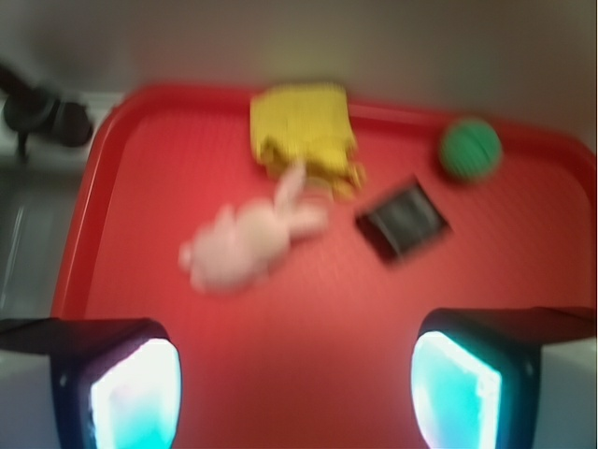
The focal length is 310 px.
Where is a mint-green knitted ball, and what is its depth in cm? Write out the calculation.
Pixel: (470, 147)
Endpoints: (441, 164), (497, 136)
Span in the image = sqrt((497 - 441)**2 + (164 - 136)**2) = 63 px
Real span ~ 4.1 cm
Depth = focal length * real span / span in the image = 310 * 4.1 / 63 = 20.2 cm
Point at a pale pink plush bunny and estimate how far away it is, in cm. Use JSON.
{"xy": [231, 252], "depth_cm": 19.1}
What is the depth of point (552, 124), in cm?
22.0
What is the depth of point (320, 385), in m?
0.203
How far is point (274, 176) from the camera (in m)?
0.232
